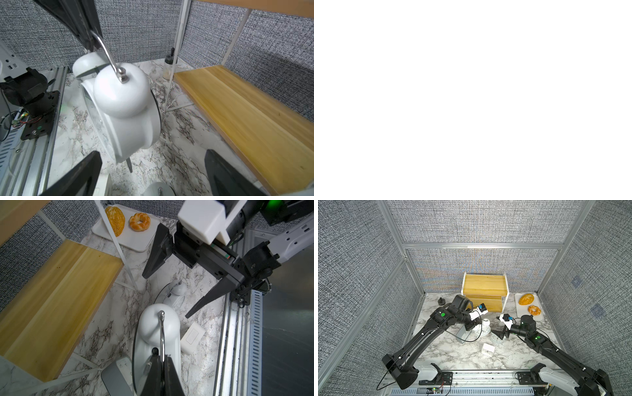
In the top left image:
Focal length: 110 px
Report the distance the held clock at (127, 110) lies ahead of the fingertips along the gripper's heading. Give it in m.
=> Around 0.010 m.
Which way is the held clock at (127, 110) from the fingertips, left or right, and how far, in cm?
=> Left by 2.1 cm.
